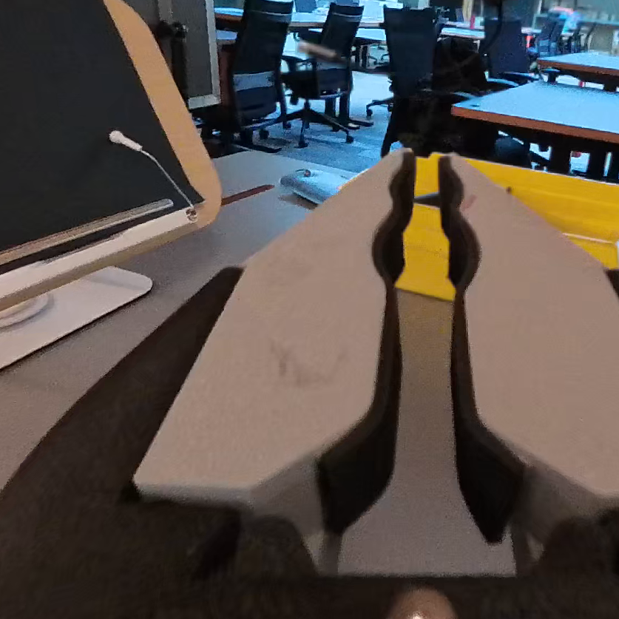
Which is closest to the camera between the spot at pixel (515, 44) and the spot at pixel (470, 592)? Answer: Pretty sure it's the spot at pixel (470, 592).
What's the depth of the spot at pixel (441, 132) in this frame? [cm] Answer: Looks like 224.9 centimeters.
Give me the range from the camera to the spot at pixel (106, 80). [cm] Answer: Depth: 54.2 centimeters.
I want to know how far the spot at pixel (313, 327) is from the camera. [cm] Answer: The camera is 8.7 centimeters from the spot at pixel (313, 327).
